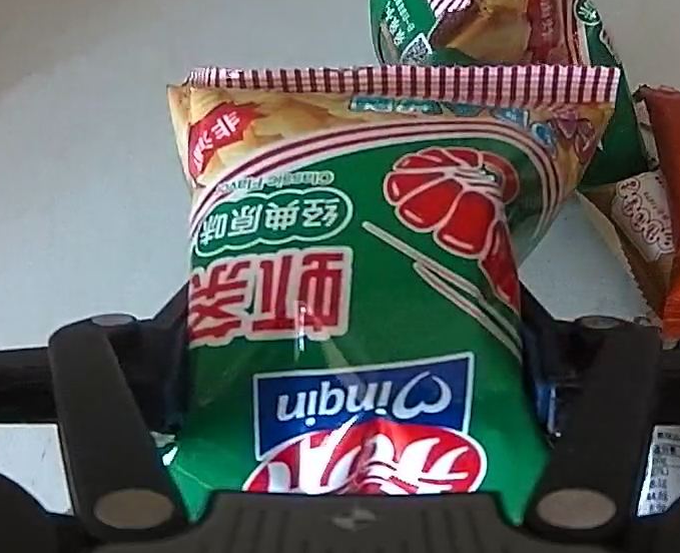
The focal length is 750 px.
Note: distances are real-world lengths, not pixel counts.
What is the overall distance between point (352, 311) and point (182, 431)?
3.1 centimetres

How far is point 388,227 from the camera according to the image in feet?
0.383

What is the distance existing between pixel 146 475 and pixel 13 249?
0.204 metres

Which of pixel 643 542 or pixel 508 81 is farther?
pixel 508 81

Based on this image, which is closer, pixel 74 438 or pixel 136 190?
pixel 74 438

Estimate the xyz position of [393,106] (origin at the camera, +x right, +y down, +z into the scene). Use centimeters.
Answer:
(1.0, -3.2, 13.8)

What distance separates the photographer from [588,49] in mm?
183

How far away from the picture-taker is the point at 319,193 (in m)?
0.122

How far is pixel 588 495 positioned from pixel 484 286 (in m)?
0.050

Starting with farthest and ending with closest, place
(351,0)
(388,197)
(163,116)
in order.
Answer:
(351,0) > (163,116) > (388,197)

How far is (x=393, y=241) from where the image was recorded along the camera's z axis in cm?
11.6

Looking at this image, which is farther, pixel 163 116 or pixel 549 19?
pixel 163 116

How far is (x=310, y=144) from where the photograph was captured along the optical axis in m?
0.131

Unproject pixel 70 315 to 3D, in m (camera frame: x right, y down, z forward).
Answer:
(-0.086, 0.015, 0.231)

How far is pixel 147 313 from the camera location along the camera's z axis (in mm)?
231

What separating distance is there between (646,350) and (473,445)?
0.028m

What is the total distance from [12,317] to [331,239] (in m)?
0.157

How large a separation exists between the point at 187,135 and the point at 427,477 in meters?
0.085

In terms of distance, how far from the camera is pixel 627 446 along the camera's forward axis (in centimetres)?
7.4

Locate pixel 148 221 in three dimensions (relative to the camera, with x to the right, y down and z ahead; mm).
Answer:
(-67, -18, 255)

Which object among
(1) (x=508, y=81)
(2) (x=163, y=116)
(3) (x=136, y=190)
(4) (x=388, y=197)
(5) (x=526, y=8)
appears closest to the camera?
(4) (x=388, y=197)

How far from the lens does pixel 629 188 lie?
0.209 meters

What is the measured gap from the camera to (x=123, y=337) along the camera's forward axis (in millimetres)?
105
